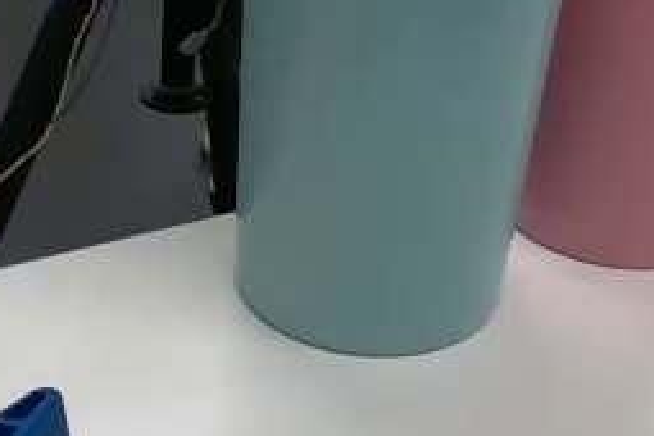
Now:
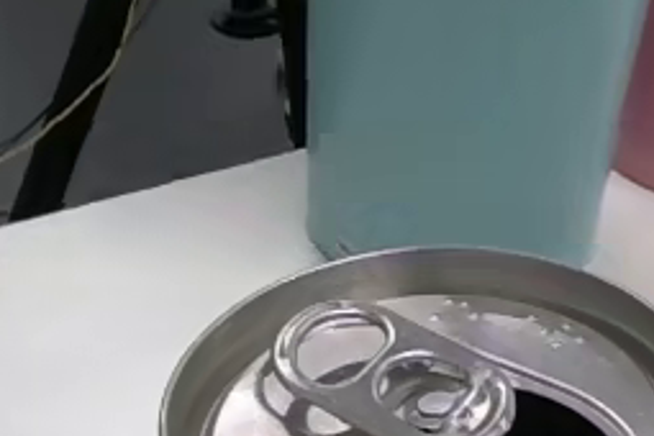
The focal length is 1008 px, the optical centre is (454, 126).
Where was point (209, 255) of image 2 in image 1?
[140, 309]
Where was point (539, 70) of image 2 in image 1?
[446, 137]
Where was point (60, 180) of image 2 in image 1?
out of view
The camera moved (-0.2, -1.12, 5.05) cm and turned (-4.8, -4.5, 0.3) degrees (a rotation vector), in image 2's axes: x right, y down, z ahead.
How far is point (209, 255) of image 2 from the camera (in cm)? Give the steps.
Match in image 1: (140, 309)
Lens distortion: small
With the camera's turn undone = (140, 309) rotated by (4.8, 4.5, -0.3) degrees = (229, 221)
Disparity in y = 221 − 255 = -34 px
Pixels from centre = 221 − 126 = 95 px
Depth = (focal length × move down − pixels from centre × move ahead) ÷ disparity = (1008 × (-1.12) − 95 × 5.05) ÷ (-34) = (-1128.96 − 479.75) ÷ (-34) = -1608.71 ÷ (-34) = 47.3 cm
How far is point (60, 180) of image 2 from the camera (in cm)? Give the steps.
Match in image 1: out of view, so can't triangulate
Estimated depth ≈ 89.4 cm
